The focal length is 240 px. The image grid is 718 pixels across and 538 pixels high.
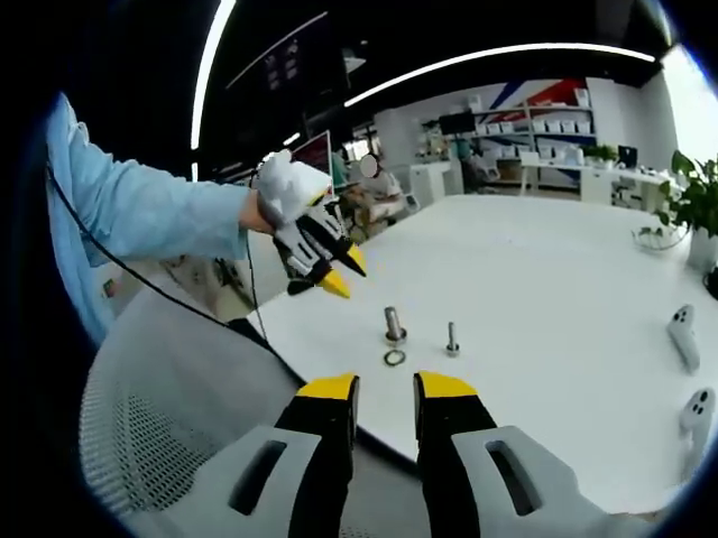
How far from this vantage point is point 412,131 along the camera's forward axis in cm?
535.9

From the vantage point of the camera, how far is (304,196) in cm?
24.3

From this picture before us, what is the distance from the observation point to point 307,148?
868 millimetres

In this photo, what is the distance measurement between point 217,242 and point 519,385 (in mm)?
452

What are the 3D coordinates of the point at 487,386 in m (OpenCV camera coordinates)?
(0.143, 0.150, 0.258)

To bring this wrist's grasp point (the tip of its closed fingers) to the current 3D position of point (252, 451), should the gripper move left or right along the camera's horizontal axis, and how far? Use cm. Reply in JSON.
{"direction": "left", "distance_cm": 4.6}

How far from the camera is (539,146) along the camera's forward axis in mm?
3906

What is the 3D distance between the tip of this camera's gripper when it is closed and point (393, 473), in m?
0.18

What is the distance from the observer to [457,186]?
4.22 m

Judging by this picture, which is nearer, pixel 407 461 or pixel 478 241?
pixel 407 461

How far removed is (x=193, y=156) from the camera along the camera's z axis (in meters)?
3.73

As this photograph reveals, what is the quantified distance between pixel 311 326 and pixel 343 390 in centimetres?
41.5

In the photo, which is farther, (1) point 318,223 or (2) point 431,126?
(2) point 431,126

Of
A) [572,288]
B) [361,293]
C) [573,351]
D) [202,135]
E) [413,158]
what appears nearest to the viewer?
[573,351]

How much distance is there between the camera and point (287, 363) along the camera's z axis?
1.273 feet

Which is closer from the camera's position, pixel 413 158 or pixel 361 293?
pixel 361 293

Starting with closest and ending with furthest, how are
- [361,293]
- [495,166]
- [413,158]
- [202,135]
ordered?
[361,293] → [202,135] → [495,166] → [413,158]

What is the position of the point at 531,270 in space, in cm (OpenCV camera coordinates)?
(34.6, 0.1, 45.3)

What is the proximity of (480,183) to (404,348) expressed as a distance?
481.4cm

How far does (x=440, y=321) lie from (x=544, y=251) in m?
0.37

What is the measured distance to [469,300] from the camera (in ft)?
1.40

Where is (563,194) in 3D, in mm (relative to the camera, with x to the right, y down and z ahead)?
(3838, -1560, 3574)

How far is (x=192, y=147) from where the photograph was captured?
3.40m

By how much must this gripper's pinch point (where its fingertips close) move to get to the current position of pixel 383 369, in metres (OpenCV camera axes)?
(-0.002, 0.094, 0.209)

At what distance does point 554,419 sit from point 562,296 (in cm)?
25.9

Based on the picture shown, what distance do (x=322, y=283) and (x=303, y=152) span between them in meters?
0.84

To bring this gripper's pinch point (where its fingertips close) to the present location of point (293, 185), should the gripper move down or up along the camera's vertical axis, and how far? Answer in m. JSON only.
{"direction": "up", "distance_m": 0.147}
